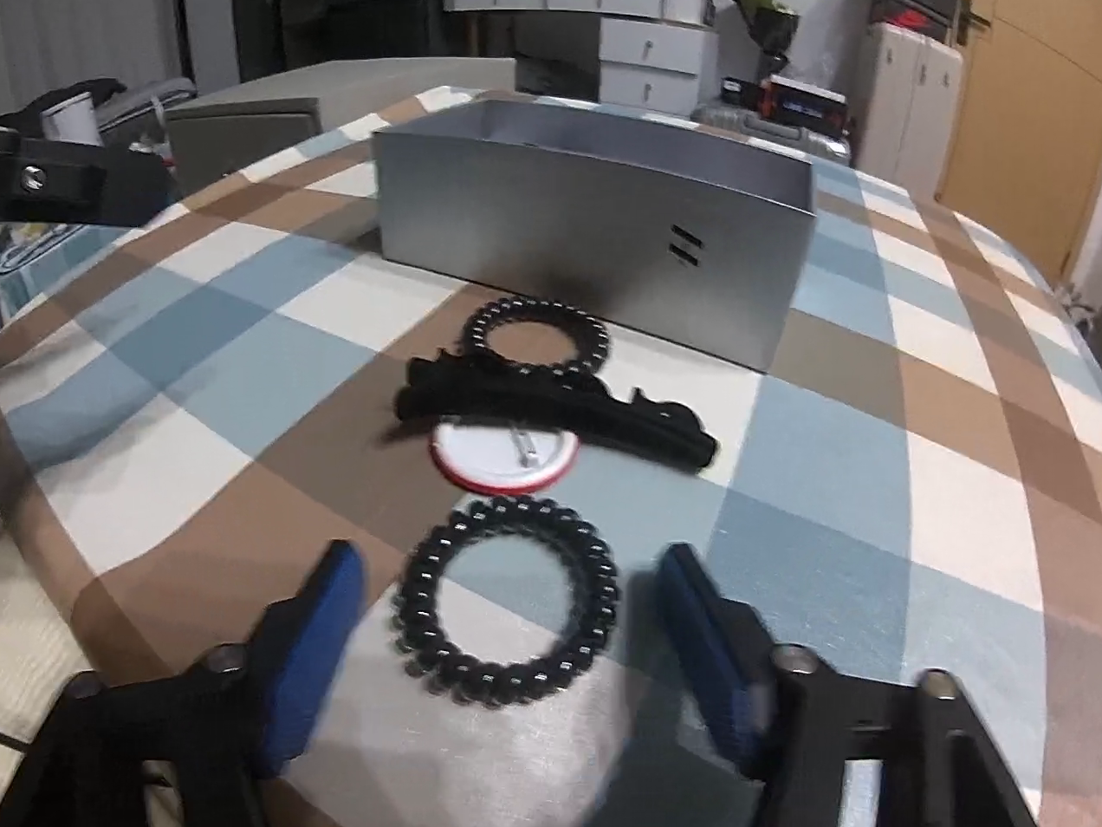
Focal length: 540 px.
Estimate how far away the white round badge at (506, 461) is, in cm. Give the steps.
Real size ≈ 3.9 cm
Opposite edges: (430, 455), (570, 466)
Apparent size = sqrt((570 - 430)^2 + (466 - 455)^2) = 140 px
Depth = focal length * real size / apparent size = 540 * 3.9 / 140 = 15.0 cm
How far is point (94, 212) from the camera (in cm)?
8.6
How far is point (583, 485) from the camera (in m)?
0.15
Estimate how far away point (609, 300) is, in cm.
20.0
